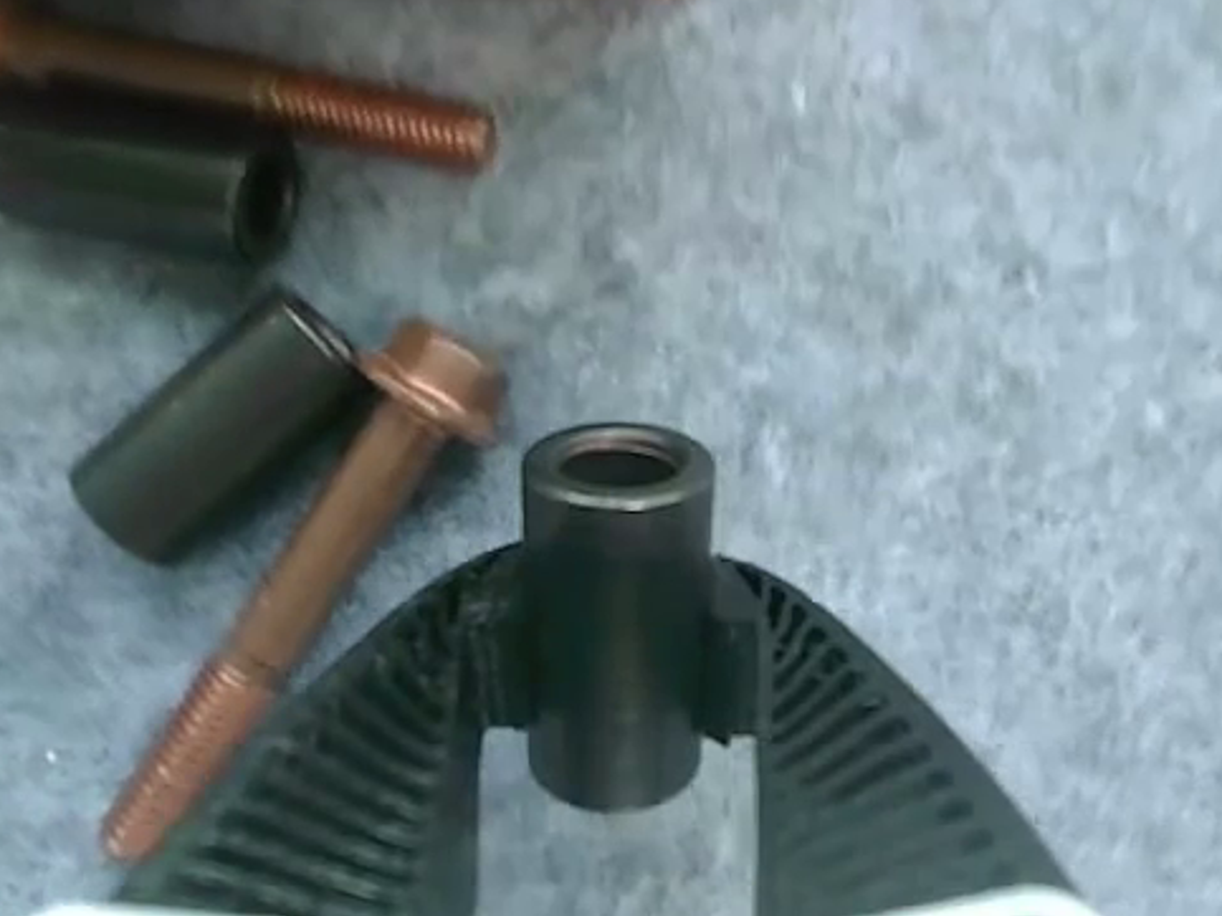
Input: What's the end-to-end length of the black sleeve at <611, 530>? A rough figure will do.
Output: roughly 4 cm
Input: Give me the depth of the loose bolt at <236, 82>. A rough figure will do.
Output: roughly 15 cm
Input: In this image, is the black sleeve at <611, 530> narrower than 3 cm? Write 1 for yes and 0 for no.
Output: 1
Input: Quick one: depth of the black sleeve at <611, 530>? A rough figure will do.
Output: roughly 10 cm
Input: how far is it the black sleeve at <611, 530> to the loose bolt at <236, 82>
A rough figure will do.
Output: roughly 9 cm
